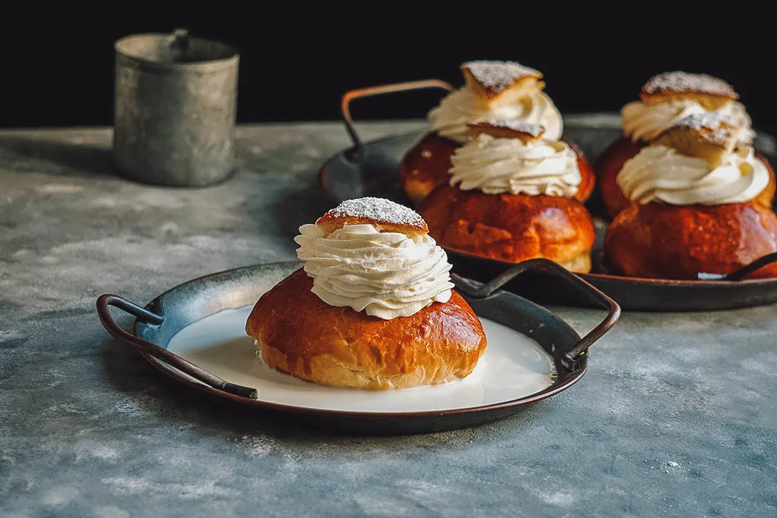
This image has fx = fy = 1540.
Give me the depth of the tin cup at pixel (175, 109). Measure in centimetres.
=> about 88.1 centimetres
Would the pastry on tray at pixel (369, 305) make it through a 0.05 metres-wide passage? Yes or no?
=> no
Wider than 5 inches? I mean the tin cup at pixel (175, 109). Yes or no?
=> no
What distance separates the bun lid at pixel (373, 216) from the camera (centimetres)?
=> about 62.3 centimetres
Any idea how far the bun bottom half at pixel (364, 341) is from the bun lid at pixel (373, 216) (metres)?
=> about 0.053 metres
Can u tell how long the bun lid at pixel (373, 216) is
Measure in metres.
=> about 0.043 metres
